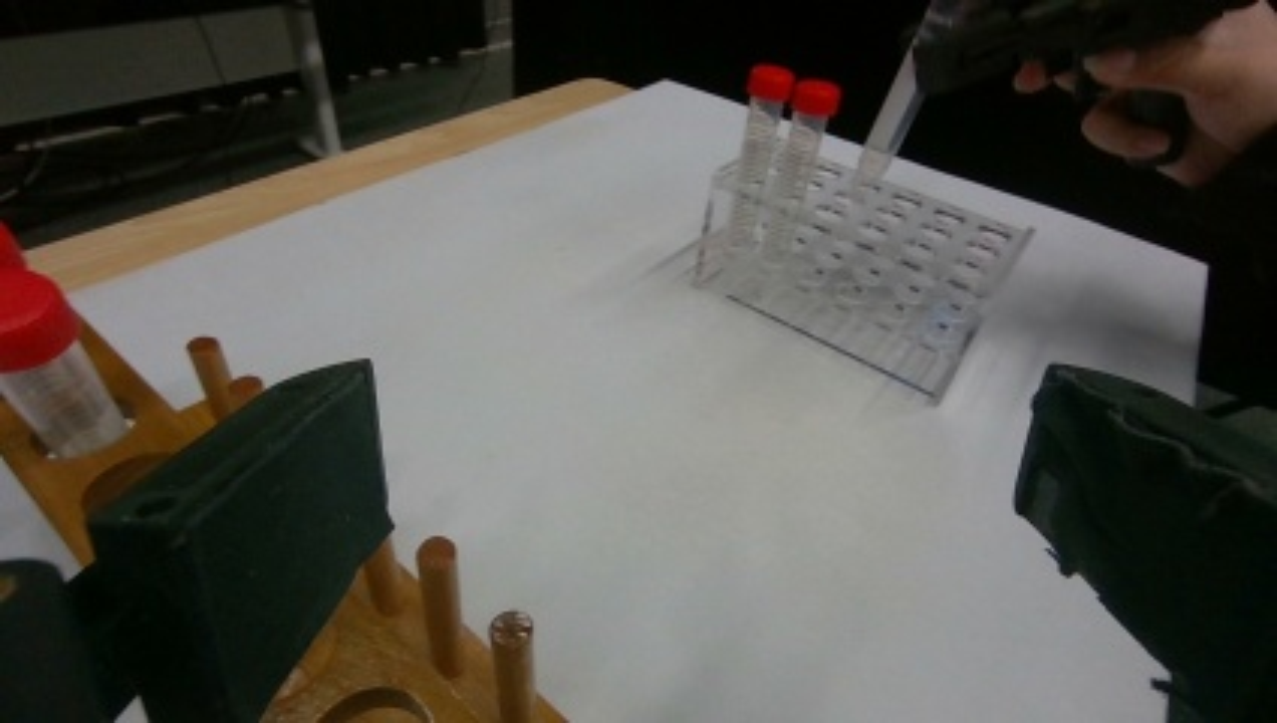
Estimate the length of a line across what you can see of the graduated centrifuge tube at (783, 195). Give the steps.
Physical size ≈ 9.5 cm
Opposite edges: (763, 259), (821, 82)
Size in the image = √((821 − 763)² + (259 − 82)²) = 186 px
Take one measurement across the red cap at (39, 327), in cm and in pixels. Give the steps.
Physical size ≈ 1.9 cm
Opposite edges: (39, 275), (39, 366)
Size in the image = 366 − 275 = 91 px
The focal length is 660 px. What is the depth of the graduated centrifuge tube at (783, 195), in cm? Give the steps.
Distance = focal length × physical size ÷ size in the image = 660 × 9.5 ÷ 186 = 33.7 cm
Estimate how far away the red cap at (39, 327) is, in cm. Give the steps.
Distance = focal length × physical size ÷ size in the image = 660 × 1.9 ÷ 91 = 13.8 cm
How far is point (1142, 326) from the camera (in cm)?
40.9
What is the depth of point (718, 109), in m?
0.636
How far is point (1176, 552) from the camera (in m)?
0.064
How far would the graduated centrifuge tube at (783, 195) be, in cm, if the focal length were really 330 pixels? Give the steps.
Distance = focal length × physical size ÷ size in the image = 330 × 9.5 ÷ 186 = 16.9 cm
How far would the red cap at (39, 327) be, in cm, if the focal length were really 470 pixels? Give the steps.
Distance = focal length × physical size ÷ size in the image = 470 × 1.9 ÷ 91 = 9.8 cm
